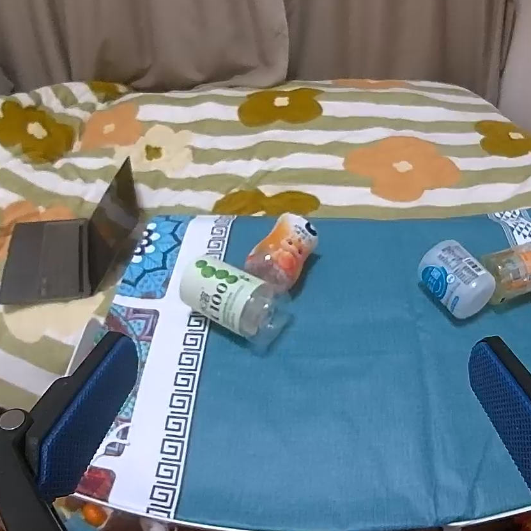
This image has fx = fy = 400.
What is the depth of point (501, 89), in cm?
141.4
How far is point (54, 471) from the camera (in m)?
0.060
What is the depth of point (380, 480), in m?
0.286
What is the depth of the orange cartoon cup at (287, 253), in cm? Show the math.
Real size ≈ 5.2 cm
Opposite edges: (265, 238), (304, 264)
Size in the image = √((304 − 265)² + (264 − 238)²) = 47 px
Depth = focal length × real size / size in the image = 400 × 5.2 / 47 = 44.3 cm
